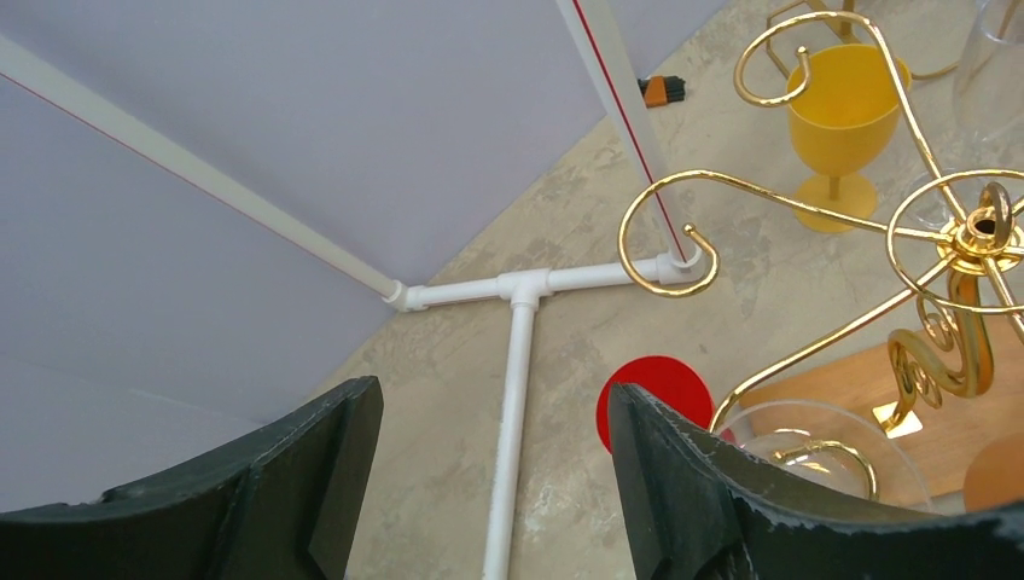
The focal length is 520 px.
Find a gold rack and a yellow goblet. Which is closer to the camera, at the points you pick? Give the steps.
Gold rack: at (979, 242), depth ≈ 17.8 cm
Yellow goblet: at (844, 114), depth ≈ 44.2 cm
Compare the depths: 17.8 < 44.2
Closer to the camera: gold rack
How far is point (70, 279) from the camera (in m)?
0.484
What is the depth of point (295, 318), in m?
0.650
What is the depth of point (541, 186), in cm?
70.9
